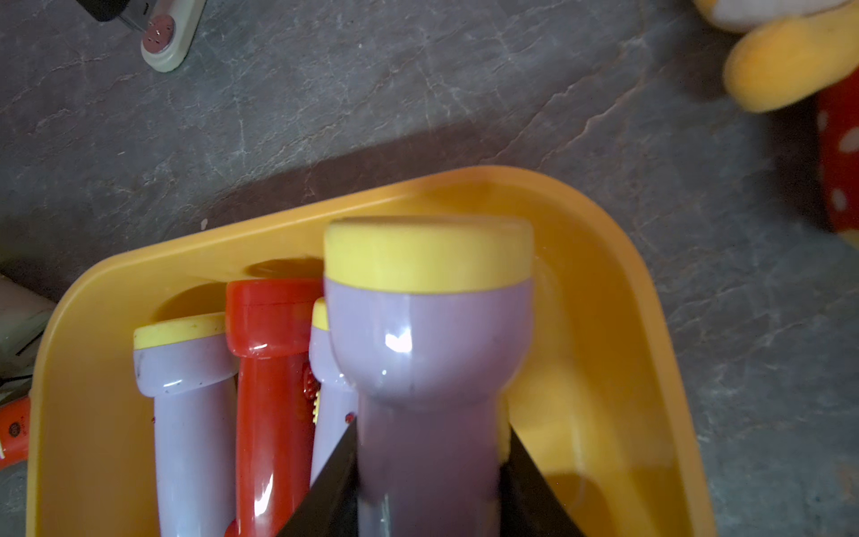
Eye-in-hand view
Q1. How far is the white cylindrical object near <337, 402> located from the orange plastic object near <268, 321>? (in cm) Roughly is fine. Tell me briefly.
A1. About 5 cm.

